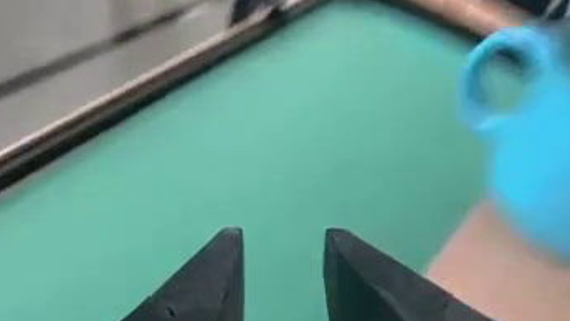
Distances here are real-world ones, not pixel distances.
Measure the straight-line distance from the spot at column 258, row 71 to the spot at column 136, row 297. Round it. -> About 31 centimetres
Measure the straight-line distance from the spot at column 118, row 136 to the spot at column 58, row 106. Round it. -> About 127 centimetres
Measure the straight-line distance from the spot at column 296, row 73 to the spot at column 225, row 9. Round it. -> About 168 centimetres
Is the spot at column 58, row 106 less than 400 centimetres out from the lens? -> Yes
How far from the camera would you say the spot at column 225, row 9 is? Round it. -> About 219 centimetres
